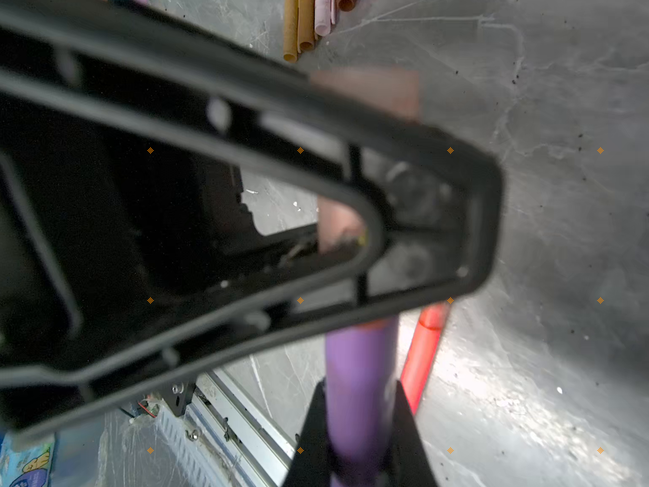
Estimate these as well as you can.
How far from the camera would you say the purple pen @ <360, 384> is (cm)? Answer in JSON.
{"value_cm": 5.7}
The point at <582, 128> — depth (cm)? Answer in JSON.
{"value_cm": 13.0}
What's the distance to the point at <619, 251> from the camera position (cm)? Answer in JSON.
{"value_cm": 12.1}
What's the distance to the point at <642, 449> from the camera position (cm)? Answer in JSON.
{"value_cm": 11.6}
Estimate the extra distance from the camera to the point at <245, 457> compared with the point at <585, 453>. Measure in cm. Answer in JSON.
{"value_cm": 15.8}
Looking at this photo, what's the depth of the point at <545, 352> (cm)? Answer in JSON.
{"value_cm": 14.0}
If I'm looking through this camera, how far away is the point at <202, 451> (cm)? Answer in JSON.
{"value_cm": 32.4}
